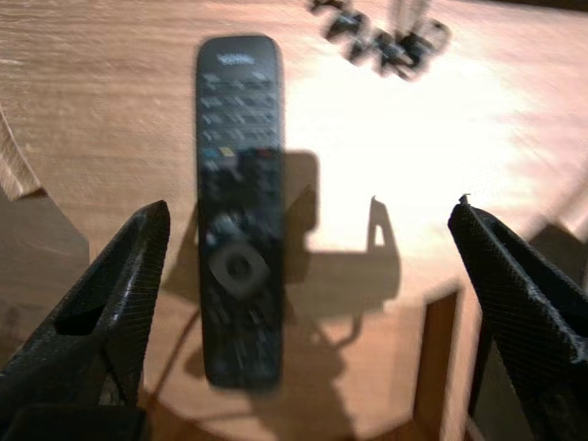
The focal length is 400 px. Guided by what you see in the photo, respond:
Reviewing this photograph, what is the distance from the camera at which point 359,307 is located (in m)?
0.237

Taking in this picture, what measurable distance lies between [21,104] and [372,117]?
0.723 feet

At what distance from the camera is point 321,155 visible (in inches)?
8.98

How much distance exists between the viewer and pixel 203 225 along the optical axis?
0.216 metres

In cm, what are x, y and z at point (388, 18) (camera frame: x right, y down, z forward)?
(4.9, -10.5, 20.9)

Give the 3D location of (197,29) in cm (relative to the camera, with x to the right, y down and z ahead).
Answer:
(-5.6, -11.0, 22.3)

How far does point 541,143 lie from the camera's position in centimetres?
21.6

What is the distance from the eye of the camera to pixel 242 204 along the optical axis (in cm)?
21.1

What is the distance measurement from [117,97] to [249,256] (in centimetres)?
13.0

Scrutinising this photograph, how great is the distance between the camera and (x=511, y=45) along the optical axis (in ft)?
0.685

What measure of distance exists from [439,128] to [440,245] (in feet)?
0.213

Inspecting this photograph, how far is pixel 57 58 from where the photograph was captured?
236 millimetres

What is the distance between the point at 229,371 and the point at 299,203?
105 mm

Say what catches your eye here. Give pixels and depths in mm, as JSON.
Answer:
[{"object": "remote", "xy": [240, 207], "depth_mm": 212}]

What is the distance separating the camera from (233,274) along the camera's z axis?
217mm
